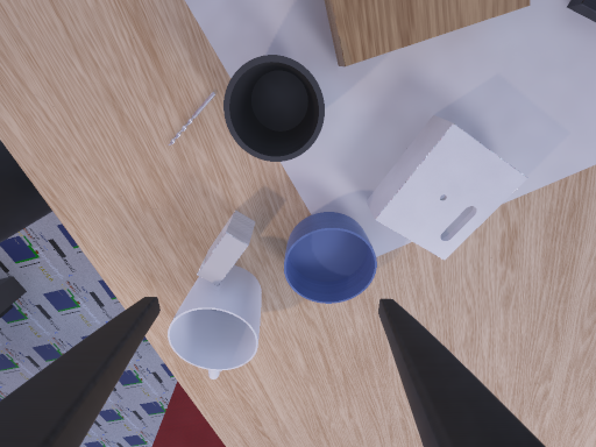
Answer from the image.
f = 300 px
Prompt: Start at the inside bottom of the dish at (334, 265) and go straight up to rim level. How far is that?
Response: Roughly 3 cm.

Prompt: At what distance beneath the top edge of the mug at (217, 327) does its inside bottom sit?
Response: Roughly 6 cm.

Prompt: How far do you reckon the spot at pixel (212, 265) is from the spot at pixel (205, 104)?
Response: Roughly 13 cm.

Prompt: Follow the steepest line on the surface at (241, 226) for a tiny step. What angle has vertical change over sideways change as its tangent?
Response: Roughly 90°.

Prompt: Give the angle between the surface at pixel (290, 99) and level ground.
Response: Roughly 0°.

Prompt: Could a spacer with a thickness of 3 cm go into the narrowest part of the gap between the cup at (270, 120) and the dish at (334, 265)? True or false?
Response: True.

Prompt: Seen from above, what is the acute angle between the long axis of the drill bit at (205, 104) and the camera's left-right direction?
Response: Roughly 43°.

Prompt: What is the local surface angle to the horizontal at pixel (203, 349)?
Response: Roughly 87°.

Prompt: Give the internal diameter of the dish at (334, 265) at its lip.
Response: Roughly 8 cm.

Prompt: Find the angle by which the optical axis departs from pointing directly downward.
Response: Roughly 28°.

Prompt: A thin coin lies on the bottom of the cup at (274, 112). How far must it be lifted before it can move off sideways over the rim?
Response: Roughly 5 cm.

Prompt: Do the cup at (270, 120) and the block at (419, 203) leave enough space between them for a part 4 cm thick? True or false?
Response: True.

